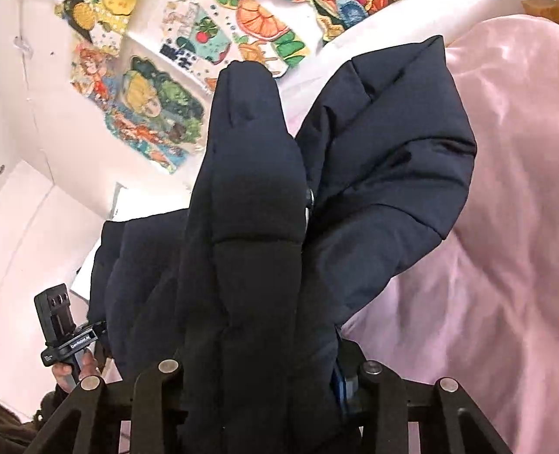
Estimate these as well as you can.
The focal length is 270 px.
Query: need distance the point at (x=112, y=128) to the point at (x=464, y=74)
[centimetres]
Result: 109.6 centimetres
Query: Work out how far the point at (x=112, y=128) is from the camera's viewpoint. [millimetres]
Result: 849 millimetres
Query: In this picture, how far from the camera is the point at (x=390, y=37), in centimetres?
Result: 35.3 centimetres
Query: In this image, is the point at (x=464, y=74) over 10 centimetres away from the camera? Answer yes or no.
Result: yes
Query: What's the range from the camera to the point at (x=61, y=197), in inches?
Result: 70.5 inches
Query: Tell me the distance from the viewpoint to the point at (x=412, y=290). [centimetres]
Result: 17.7 centimetres
